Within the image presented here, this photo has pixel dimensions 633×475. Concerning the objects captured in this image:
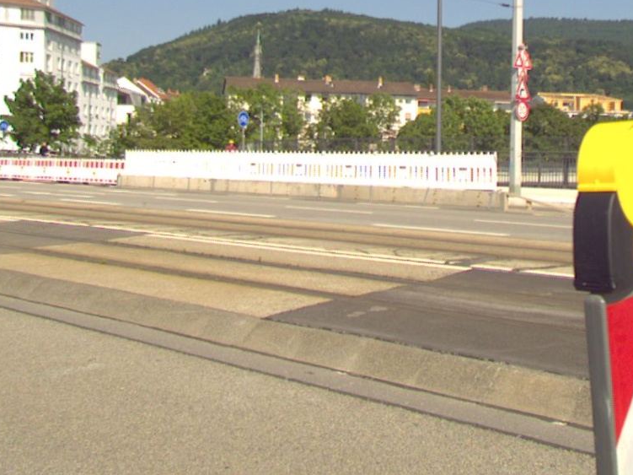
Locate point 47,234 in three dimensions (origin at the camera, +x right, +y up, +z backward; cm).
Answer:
(-395, 7, -1272)

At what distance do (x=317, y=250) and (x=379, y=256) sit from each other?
97 cm

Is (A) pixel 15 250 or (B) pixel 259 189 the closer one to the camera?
(A) pixel 15 250

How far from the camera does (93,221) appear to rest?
1524 cm

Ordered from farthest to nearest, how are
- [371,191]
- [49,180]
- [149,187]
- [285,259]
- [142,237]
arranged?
[49,180]
[149,187]
[371,191]
[142,237]
[285,259]

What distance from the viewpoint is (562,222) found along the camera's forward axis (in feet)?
62.3

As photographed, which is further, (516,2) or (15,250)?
(516,2)

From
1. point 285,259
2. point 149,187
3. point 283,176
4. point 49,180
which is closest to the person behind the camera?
point 285,259

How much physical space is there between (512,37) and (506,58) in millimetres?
702

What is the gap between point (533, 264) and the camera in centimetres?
911

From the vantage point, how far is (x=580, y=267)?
29.3ft

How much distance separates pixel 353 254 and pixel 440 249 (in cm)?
139

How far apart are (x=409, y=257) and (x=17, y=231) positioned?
673cm

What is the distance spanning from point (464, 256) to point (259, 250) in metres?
2.47

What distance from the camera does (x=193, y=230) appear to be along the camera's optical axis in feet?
43.2

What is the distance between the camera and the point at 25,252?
10619 millimetres

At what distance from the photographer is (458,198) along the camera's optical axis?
2256 centimetres

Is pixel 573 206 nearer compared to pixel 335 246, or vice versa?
pixel 335 246

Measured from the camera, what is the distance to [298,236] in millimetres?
12541

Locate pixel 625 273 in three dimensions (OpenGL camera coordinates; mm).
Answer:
(3116, -357, -8422)

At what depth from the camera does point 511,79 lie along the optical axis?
82.7 feet

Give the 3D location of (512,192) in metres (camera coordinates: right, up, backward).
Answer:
(6.01, 1.33, -25.56)

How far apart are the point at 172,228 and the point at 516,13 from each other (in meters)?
15.4
